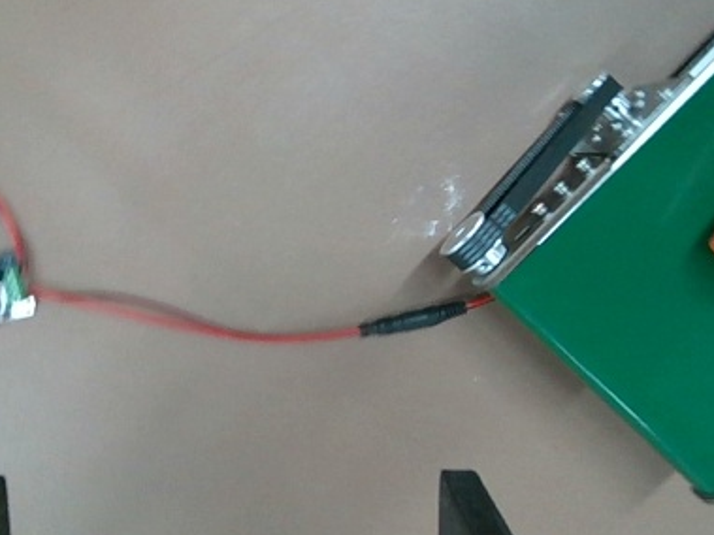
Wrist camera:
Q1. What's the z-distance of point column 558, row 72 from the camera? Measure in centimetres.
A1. 40.5 centimetres.

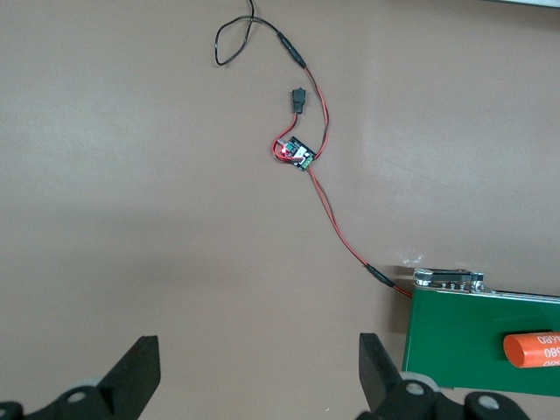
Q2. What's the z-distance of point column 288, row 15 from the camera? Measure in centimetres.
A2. 53.4 centimetres.

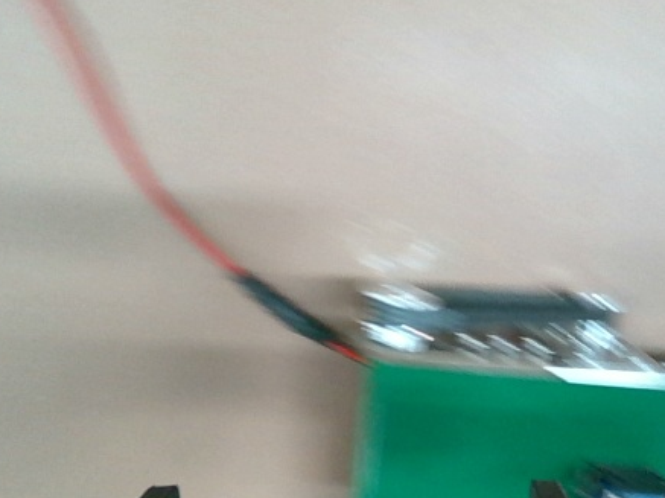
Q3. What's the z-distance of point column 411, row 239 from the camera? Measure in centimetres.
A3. 29.9 centimetres.

